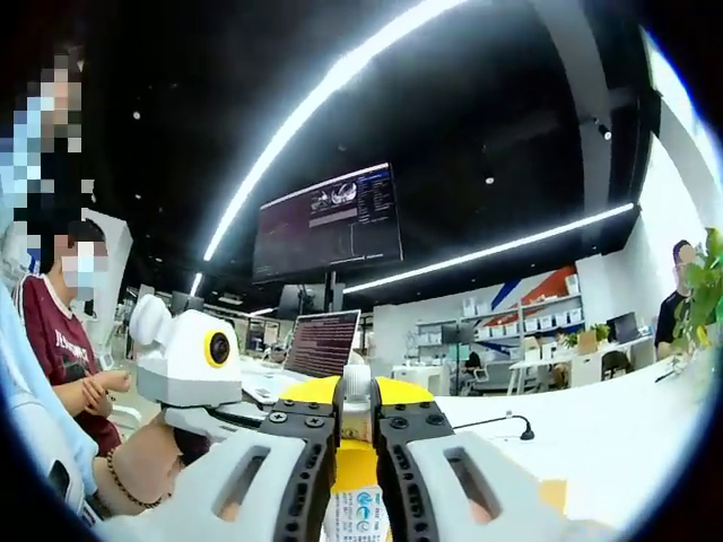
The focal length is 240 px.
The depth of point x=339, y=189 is 803 millimetres.
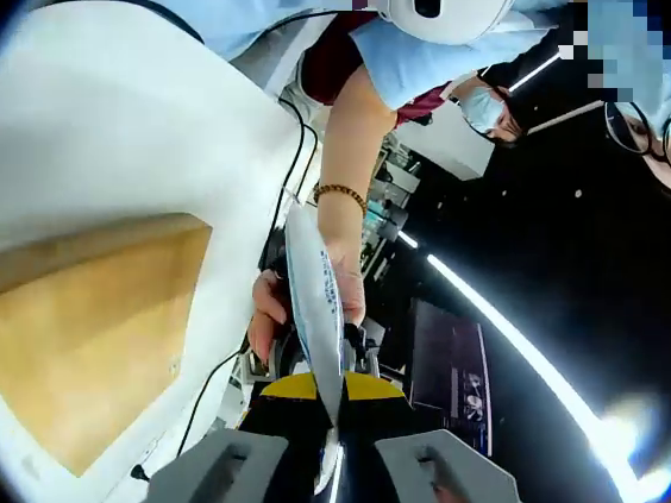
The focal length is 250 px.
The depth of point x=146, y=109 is 96 millimetres.
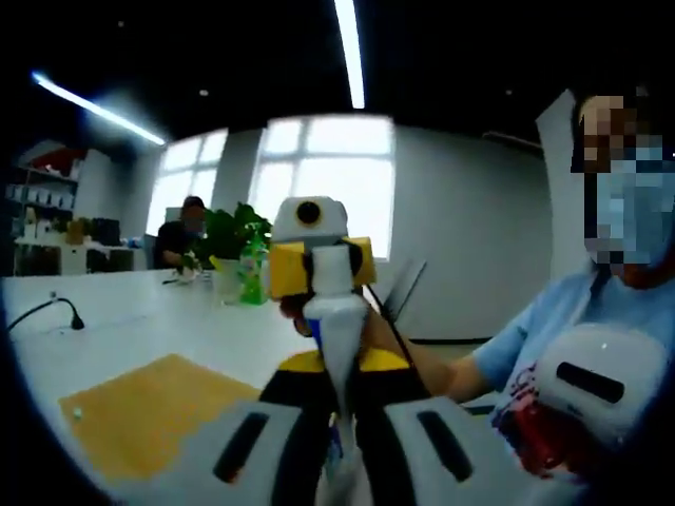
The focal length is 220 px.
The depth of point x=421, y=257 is 2291 millimetres.
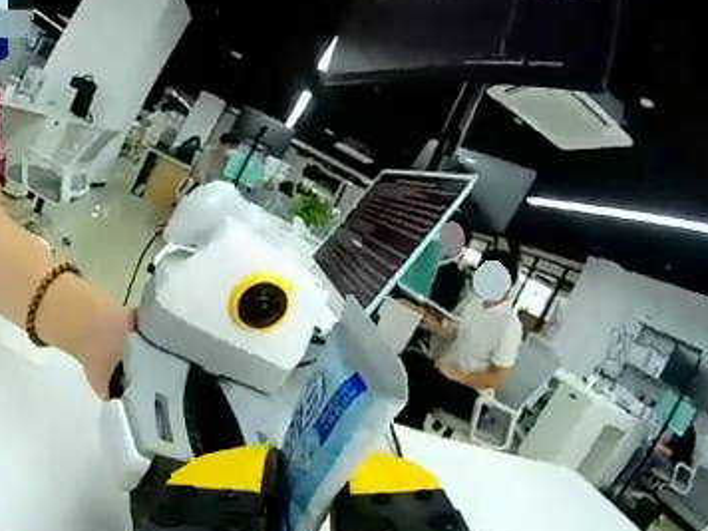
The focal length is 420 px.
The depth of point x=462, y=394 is 1947 millimetres.
